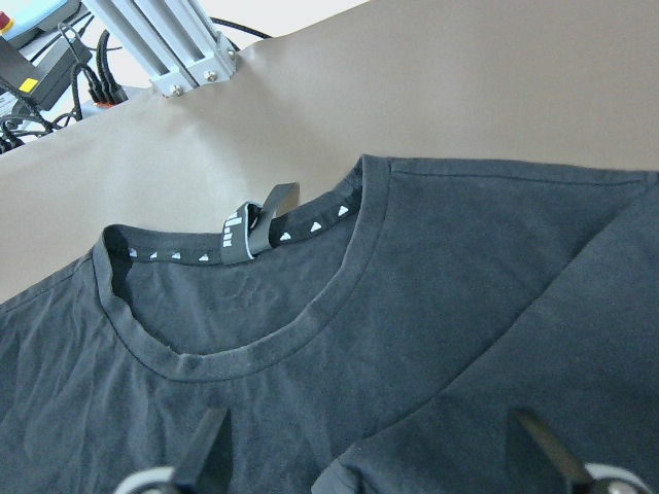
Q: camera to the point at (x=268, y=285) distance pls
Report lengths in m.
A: 0.296 m
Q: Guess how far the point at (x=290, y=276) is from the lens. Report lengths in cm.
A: 29.4 cm
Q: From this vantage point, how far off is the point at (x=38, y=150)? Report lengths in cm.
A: 49.7 cm
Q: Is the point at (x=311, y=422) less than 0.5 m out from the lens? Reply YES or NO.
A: YES
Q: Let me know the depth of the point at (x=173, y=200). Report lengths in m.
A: 0.383 m
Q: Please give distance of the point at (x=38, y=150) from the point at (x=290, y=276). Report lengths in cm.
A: 36.6 cm
